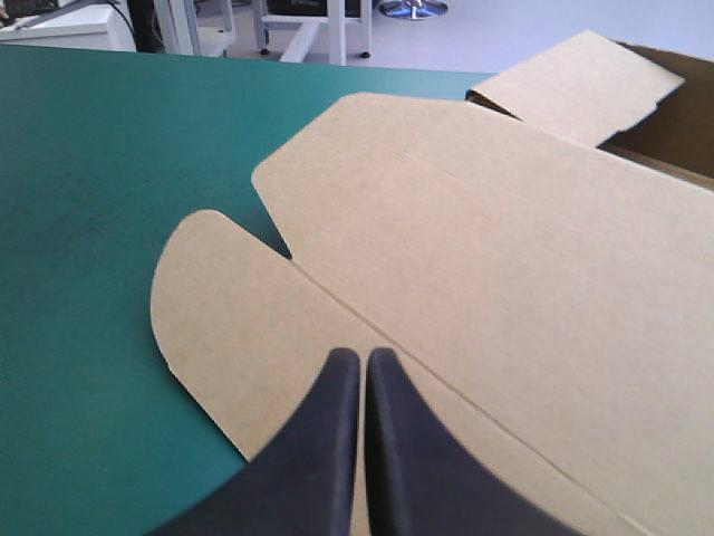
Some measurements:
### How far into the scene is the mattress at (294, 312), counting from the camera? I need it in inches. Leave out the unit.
Can't see any mattress

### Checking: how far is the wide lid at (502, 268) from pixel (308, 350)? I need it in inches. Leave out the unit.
4.8

